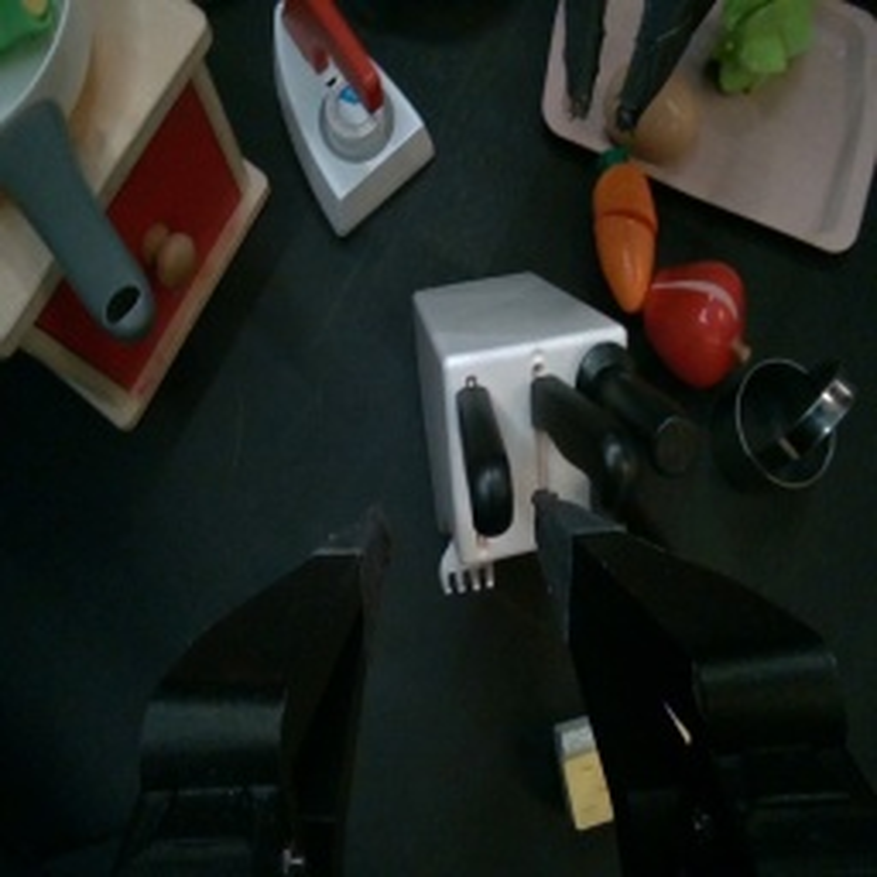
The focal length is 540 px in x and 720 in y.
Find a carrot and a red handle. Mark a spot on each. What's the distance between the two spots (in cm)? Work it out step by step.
Carrot: pixel (625, 220), depth ≈ 29.9 cm
Red handle: pixel (316, 29), depth ≈ 28.2 cm
Offset across the image ≈ 18.3 cm
Depth offset = 29.9 - 28.2 = 1.7 cm
Straight-line distance = √(offset across the image² + depth offset²) = √(18.3² + 1.7²) = 18.4 cm
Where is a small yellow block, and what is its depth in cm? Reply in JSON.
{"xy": [580, 762], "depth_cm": 25.2}
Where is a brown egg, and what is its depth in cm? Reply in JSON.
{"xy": [669, 125], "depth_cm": 31.4}
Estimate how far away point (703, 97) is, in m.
0.338
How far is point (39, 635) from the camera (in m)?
0.285
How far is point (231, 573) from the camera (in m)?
0.291
